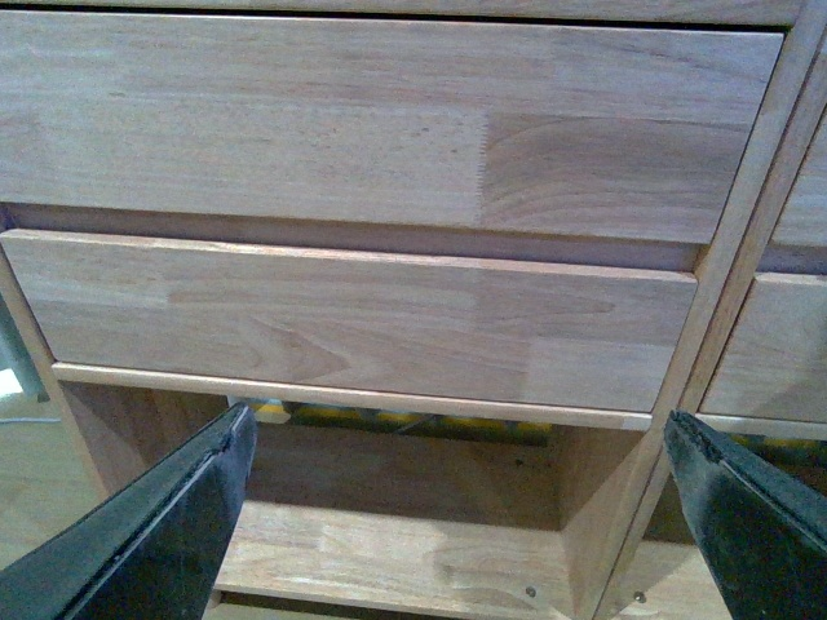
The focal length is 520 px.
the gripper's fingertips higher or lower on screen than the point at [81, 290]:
Lower.
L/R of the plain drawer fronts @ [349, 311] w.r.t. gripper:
Left.
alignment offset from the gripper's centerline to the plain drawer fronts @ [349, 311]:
Left: 6.0 cm, down: 13.7 cm.
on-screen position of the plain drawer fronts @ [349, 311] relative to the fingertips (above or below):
Above.
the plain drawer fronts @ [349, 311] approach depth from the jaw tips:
28.9 cm.
